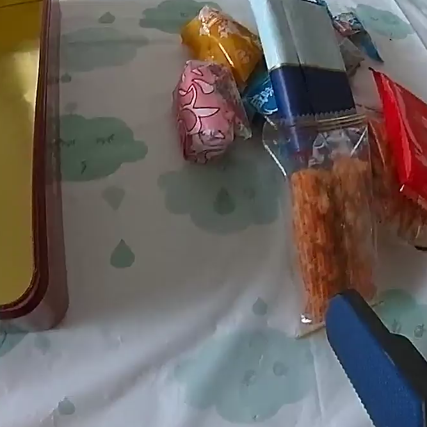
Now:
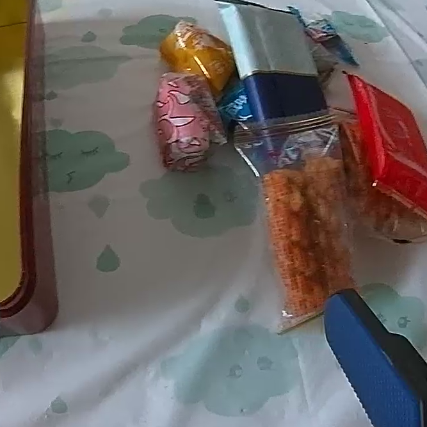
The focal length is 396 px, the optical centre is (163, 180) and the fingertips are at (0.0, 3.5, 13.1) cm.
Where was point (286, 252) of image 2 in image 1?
[310, 255]
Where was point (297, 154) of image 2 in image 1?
[325, 154]
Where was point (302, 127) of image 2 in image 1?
[331, 125]
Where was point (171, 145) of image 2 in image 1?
[194, 136]
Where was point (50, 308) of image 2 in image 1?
[60, 305]
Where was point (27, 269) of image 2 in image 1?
[39, 266]
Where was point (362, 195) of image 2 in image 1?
[387, 199]
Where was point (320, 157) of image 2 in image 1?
[348, 157]
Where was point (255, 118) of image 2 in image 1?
[283, 113]
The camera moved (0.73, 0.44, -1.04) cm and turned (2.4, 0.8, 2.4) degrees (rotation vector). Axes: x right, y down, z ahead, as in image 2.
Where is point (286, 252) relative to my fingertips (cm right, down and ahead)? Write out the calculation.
Match in image 1: (310, 255)
Lens distortion: too large to triangulate
Depth: about 17.2 cm
Right of the camera: about 5.6 cm
Down from the camera: about 3.3 cm
Offset = (right, down, depth) - fingertips = (5.6, 3.3, 17.2) - (0.0, 3.5, 13.1) = (5.6, -0.2, 4.1) cm
Between the fingers? no
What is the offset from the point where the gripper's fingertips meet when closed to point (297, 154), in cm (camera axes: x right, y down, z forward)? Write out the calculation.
Match in image 1: (325, 154)
Lens distortion: too large to triangulate
Depth: about 17.9 cm
Right of the camera: about 6.3 cm
Down from the camera: about -1.2 cm
Offset = (right, down, depth) - fingertips = (6.3, -1.2, 17.9) - (0.0, 3.5, 13.1) = (6.3, -4.7, 4.8) cm
Between the fingers? no
